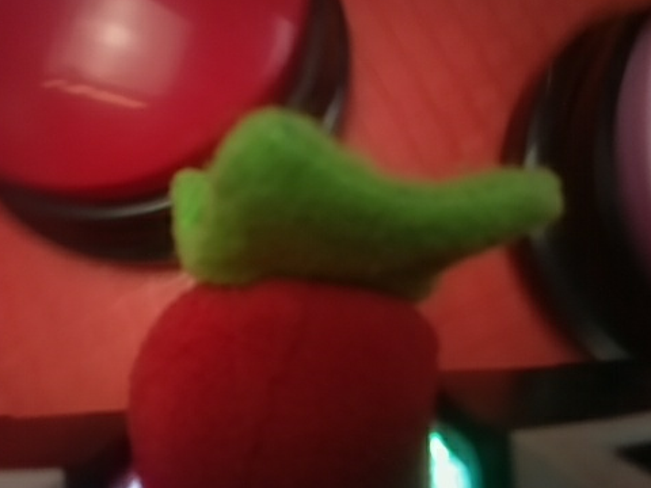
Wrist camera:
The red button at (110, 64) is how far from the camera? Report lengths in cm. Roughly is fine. The camera is 7 centimetres from the red button at (110, 64).
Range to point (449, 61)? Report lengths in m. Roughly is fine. It's about 0.12 metres away.
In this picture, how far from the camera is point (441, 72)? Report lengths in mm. Somewhere near 115 millimetres.
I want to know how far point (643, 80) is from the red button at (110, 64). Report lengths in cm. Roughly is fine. It comes to 8 centimetres.
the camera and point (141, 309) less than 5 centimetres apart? No.
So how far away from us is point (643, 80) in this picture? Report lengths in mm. 72 millimetres or so.
